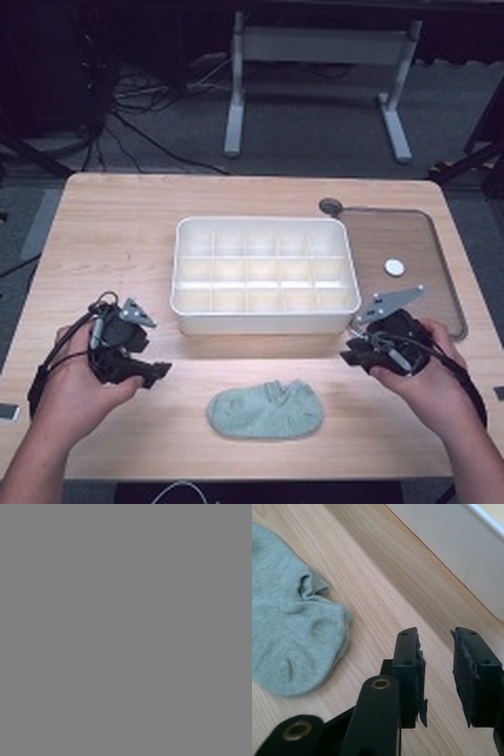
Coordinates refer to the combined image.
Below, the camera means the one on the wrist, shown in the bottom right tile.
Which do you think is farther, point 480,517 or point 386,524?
point 386,524

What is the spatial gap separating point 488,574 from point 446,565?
5.2 cm

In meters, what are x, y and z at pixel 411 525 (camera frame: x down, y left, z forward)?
(-0.085, -0.028, 0.183)

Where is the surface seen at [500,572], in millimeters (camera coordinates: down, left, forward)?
(-32, -67, 117)

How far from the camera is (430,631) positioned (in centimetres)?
16.9

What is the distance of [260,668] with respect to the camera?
7.00 inches

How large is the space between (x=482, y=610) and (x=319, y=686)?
133 millimetres

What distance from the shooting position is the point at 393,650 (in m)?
0.17

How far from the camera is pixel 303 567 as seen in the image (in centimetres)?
19.5

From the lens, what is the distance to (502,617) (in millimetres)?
152

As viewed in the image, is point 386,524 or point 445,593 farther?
point 386,524

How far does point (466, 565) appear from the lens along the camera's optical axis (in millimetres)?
146

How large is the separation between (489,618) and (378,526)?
0.12 m

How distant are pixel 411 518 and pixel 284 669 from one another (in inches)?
5.72

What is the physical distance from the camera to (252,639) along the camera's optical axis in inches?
7.32

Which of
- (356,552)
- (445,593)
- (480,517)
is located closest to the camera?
(480,517)

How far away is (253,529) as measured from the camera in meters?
0.21
